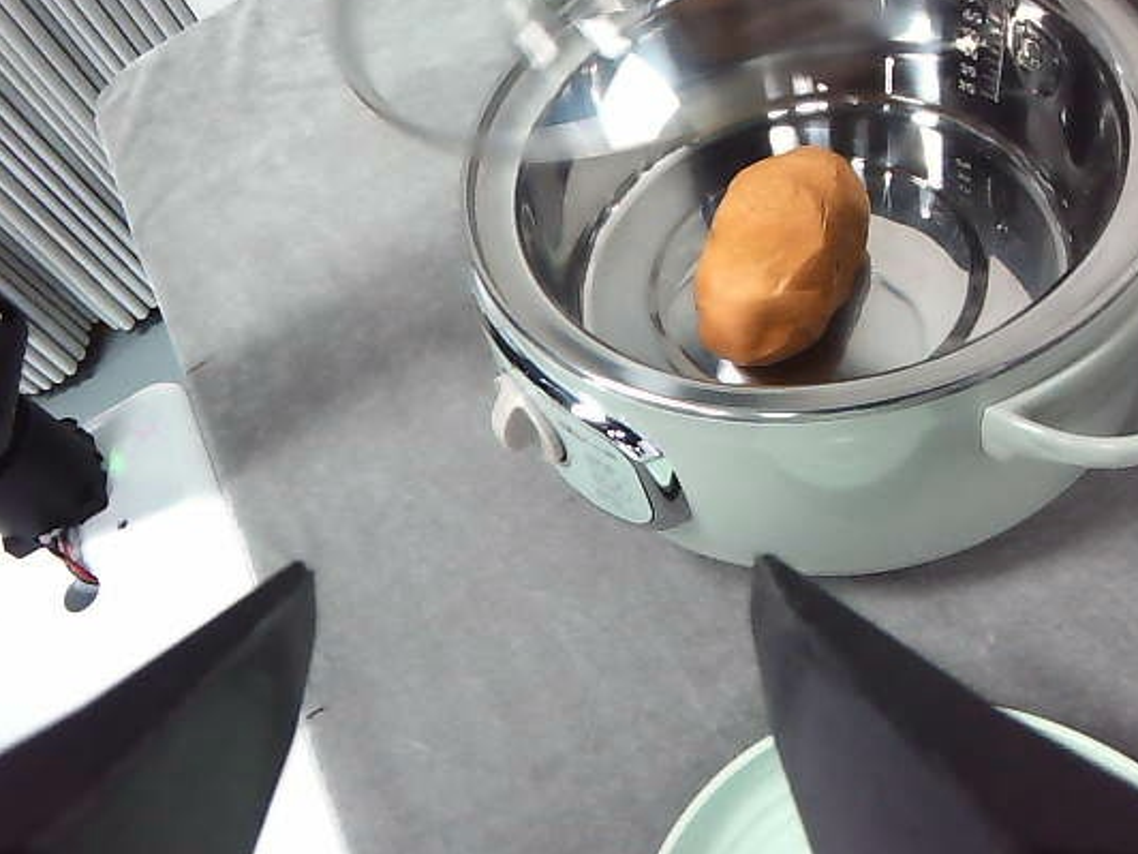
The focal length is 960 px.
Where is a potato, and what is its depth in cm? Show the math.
Pixel: (783, 253)
Edges: (739, 365), (825, 150)
Apparent span = sqrt((825 - 739)**2 + (365 - 150)**2) = 232 px
Real span ~ 8.7 cm
Depth = focal length * real span / apparent span = 960 * 8.7 / 232 = 36.0 cm
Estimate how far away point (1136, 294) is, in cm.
26.7
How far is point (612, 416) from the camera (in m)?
0.307
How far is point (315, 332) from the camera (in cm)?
53.1
